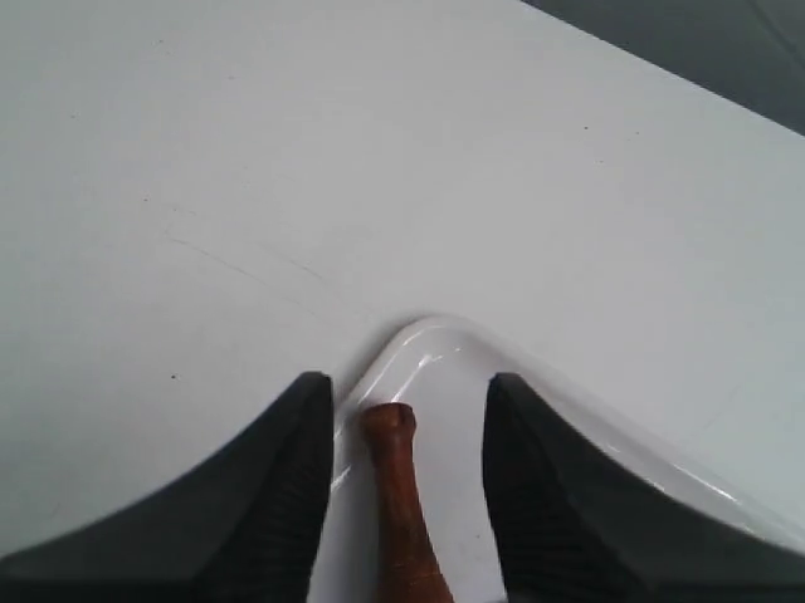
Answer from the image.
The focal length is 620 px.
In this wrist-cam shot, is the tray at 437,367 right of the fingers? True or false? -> true
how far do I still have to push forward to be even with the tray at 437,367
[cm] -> 15.7 centimeters
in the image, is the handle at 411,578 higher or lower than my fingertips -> lower
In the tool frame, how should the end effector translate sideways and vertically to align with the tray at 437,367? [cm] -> 1.7 centimeters right; 6.9 centimeters down
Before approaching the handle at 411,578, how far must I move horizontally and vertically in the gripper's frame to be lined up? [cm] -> 0.3 centimeters right; 11.5 centimeters down
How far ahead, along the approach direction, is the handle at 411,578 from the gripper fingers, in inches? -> 3.1 inches
